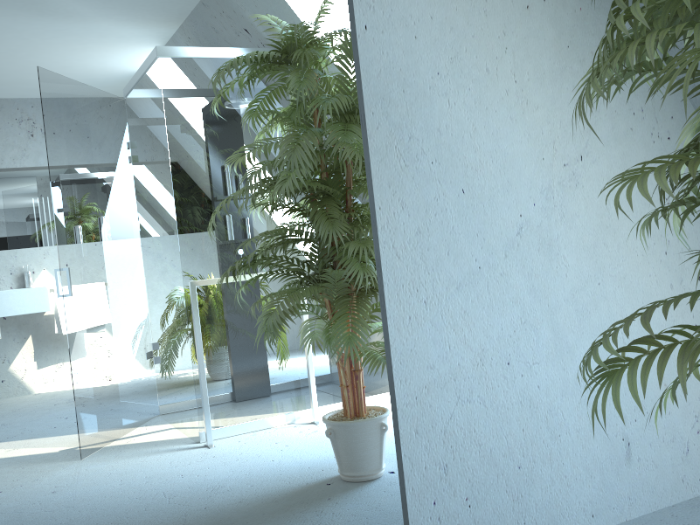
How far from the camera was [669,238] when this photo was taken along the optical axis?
8.39 feet

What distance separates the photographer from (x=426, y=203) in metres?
2.15

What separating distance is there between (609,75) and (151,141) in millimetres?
1052

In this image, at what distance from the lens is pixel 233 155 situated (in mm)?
1934

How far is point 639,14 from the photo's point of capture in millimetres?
1207

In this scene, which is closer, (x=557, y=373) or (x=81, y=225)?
(x=81, y=225)

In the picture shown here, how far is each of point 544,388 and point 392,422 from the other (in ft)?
1.68

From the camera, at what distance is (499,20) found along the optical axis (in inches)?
89.8

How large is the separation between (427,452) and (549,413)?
43 cm

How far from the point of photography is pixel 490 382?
223 cm

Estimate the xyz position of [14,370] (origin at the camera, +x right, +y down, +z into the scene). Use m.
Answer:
(-0.73, 0.24, 1.71)

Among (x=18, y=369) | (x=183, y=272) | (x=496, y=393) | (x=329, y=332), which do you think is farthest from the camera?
(x=496, y=393)

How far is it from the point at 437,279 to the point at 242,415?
0.65m

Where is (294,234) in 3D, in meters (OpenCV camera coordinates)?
(-0.14, -0.07, 2.00)

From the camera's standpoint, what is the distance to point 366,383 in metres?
2.08

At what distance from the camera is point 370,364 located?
2.09 m

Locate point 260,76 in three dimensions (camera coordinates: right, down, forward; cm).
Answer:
(-23, -47, 197)

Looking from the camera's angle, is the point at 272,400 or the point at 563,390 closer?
the point at 272,400

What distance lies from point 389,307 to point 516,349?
44cm

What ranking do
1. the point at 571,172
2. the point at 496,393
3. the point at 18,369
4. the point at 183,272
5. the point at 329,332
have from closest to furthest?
the point at 18,369, the point at 183,272, the point at 329,332, the point at 496,393, the point at 571,172

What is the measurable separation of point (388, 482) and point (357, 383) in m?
0.29

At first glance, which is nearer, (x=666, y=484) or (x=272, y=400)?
(x=272, y=400)

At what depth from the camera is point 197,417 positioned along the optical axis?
1879 millimetres
